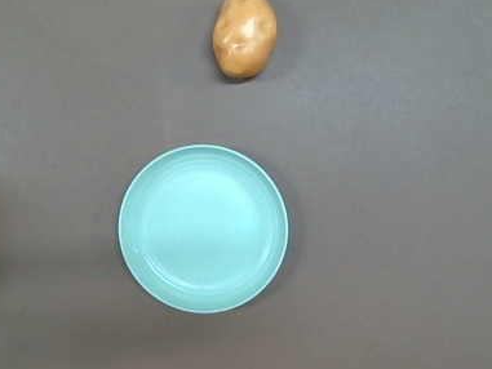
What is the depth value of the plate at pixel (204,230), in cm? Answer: Roughly 59.2 cm from the viewpoint.
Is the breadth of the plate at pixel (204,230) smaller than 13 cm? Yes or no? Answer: no
